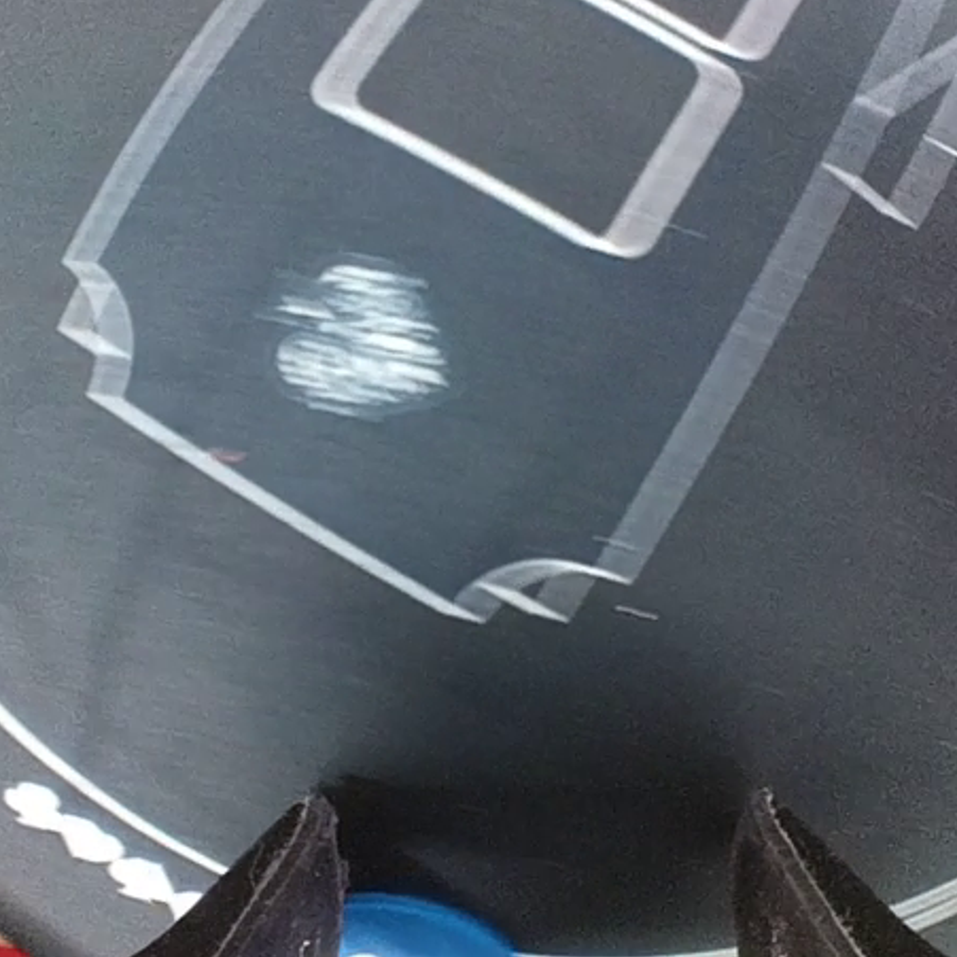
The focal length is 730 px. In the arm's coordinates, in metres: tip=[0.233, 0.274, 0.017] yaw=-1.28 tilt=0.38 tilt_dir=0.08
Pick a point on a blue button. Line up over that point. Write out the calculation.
Blue button: at (402, 938)
Where the gripper would land: (538, 833)
Offset right in the image: about -0.021 m
Offset up in the image: about -0.018 m
Image right, in the arm's axes = (cos(yaw), sin(yaw)) = (cos(-1.28), sin(-1.28)) = (0.287, -0.958)
Image up, in the arm's axes = (-sin(yaw), cos(yaw)) = (0.958, 0.287)
Move = offset right * image right + offset up * image up = -0.021 * (0.287, -0.958) + (-0.018) * (0.958, 0.287) = (-0.023, 0.015) m
New position = tip + move = (0.233, 0.274) + (-0.023, 0.015) = (0.210, 0.289) m
Length of the move = sqrt((-0.023)^2 + 0.015^2) = 0.027 m
Lined up before the move (within 0.02 m)? 0.027 >= 0.02, so no
